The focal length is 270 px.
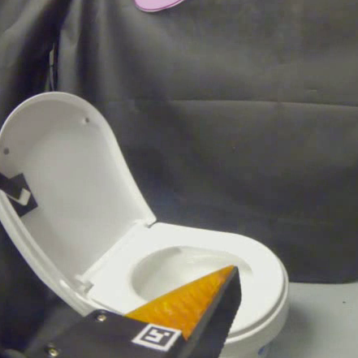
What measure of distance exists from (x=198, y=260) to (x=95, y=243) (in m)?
0.250

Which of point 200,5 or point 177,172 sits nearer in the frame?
point 200,5

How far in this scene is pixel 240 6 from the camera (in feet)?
1.726

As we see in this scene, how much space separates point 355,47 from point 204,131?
0.469 metres

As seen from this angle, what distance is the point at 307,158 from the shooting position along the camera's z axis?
1.976 feet

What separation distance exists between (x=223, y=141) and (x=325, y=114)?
28.7 cm

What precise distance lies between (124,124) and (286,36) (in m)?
0.613

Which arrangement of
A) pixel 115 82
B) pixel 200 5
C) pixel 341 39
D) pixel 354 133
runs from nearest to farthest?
pixel 341 39
pixel 354 133
pixel 200 5
pixel 115 82

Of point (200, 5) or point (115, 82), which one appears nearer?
point (200, 5)

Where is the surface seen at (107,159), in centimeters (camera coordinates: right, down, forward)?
(-19.4, -5.3, 68.7)

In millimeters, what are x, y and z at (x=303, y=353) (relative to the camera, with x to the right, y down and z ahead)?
(273, 595, 563)

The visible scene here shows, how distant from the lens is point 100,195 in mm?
653

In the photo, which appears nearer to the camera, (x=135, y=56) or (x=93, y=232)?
(x=93, y=232)

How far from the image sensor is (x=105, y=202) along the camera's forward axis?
0.661m

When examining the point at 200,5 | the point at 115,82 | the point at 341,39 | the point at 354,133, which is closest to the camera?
the point at 341,39

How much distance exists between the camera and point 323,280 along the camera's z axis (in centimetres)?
79.3

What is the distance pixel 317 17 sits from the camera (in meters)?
0.439

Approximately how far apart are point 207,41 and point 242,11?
0.128m

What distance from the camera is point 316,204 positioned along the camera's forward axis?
65.7 cm

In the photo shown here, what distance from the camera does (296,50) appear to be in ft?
1.662

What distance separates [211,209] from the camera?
2.862 feet

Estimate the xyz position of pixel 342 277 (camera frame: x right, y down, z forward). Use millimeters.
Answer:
(539, 421, 756)

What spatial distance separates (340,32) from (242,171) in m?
0.493
